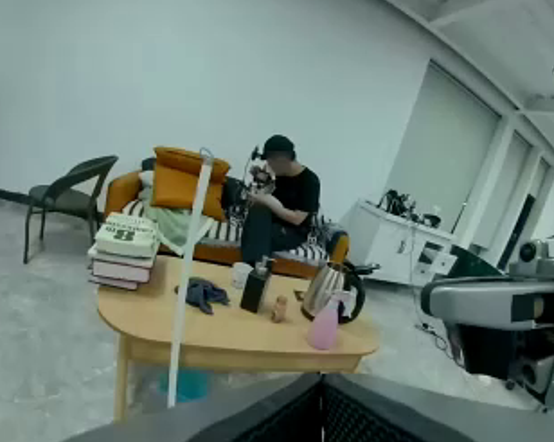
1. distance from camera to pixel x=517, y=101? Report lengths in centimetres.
~256.5 cm.
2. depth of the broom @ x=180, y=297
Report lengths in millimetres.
~617 mm.
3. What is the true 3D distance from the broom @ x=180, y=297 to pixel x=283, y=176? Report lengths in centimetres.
~141.4 cm.
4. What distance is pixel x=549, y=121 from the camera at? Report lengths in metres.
~2.662 m.
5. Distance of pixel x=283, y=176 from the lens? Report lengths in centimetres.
~191.6 cm.
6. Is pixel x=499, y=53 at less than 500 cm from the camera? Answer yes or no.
Yes.
